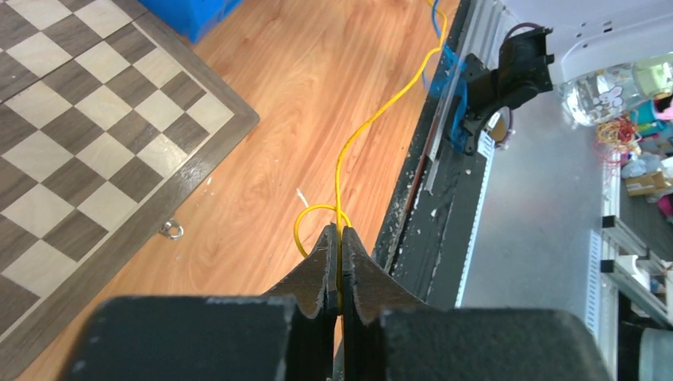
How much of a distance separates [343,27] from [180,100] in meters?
0.268

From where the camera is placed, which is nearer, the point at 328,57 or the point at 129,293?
the point at 129,293

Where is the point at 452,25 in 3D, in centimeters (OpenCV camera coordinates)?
(20.3, -31.0, 62.9)

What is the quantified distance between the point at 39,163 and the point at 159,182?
0.083m

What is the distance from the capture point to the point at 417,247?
0.474 meters

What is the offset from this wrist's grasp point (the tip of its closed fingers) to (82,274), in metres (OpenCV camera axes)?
(-0.199, 0.045, 0.113)

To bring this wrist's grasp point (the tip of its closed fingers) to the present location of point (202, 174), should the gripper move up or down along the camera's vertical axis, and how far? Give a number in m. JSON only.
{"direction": "up", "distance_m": 0.036}

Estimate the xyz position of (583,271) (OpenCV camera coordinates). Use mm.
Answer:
(488, 157, 688)

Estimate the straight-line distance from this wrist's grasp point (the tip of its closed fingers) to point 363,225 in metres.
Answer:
0.291

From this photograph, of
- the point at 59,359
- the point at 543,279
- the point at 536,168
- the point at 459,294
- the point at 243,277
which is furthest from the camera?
the point at 536,168

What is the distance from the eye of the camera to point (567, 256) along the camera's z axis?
0.668 metres

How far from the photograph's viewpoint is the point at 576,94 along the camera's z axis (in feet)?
2.556

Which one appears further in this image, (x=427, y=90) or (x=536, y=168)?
(x=536, y=168)

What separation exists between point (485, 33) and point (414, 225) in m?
0.450

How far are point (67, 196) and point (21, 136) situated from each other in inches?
2.16

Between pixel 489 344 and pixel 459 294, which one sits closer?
pixel 489 344

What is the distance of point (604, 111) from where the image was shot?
75.7 cm

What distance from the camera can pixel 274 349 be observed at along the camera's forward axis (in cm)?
3.1

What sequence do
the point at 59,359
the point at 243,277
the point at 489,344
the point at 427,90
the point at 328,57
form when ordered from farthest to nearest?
the point at 427,90
the point at 328,57
the point at 243,277
the point at 59,359
the point at 489,344

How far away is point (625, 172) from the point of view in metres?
2.963

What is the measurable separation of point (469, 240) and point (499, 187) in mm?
132

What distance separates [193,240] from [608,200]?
0.919 meters

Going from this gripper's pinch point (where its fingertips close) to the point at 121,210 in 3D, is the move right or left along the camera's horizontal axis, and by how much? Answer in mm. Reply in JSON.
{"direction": "left", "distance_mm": 183}

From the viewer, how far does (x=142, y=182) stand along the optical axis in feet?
0.971

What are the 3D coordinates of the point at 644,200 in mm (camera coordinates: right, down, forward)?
(2678, 60, 3014)

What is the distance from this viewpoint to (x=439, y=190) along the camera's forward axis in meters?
0.518

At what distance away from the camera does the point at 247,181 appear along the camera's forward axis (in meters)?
0.370
